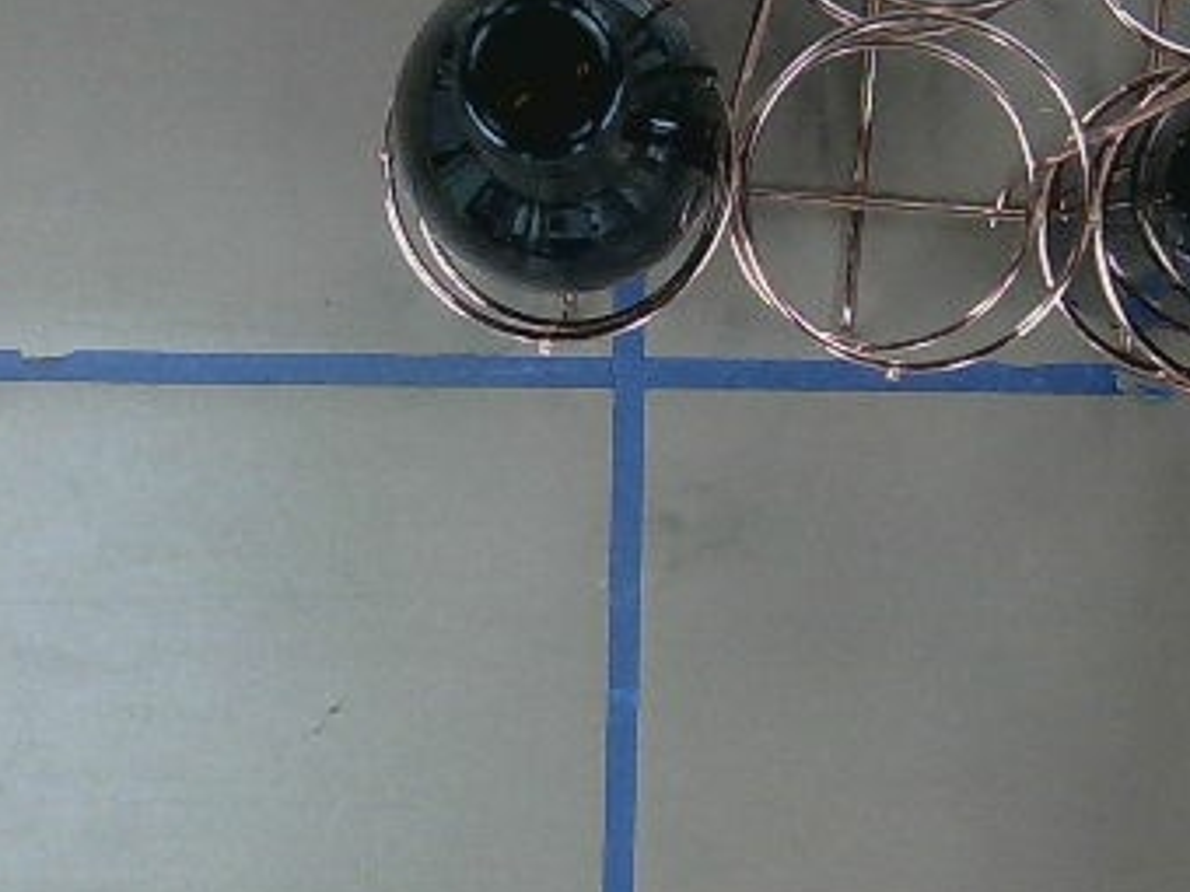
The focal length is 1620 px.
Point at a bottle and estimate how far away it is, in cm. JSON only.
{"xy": [558, 120], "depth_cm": 25.0}
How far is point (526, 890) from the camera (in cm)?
52.6
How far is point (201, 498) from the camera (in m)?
0.51
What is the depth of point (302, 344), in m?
0.51
